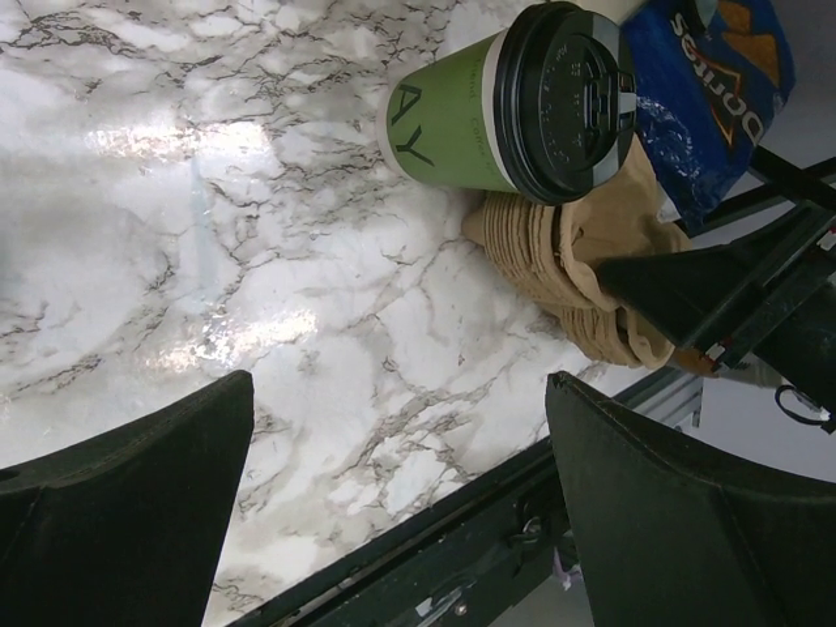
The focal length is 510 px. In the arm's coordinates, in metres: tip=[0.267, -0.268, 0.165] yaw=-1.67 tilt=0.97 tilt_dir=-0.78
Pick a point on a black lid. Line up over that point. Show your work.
Black lid: pixel (564, 98)
Going straight down, the gripper lands at: (209, 319)
Offset right in the picture ≈ 0.116 m
Offset up in the picture ≈ 0.102 m
Picture right, in the arm's axes = (cos(yaw), sin(yaw)) = (cos(-1.67), sin(-1.67)) = (-0.099, -0.995)
Picture up, in the arm's axes = (-sin(yaw), cos(yaw)) = (0.995, -0.099)
Move = offset right * picture right + offset up * picture up = 0.116 * (-0.099, -0.995) + 0.102 * (0.995, -0.099) = (0.090, -0.126) m
New position = tip + move = (0.267, -0.268) + (0.090, -0.126) = (0.357, -0.394) m
Length of the move = sqrt(0.090^2 + (-0.126)^2) = 0.155 m
Lined up to begin with (within 0.02 m)? 0.155 >= 0.02, so no
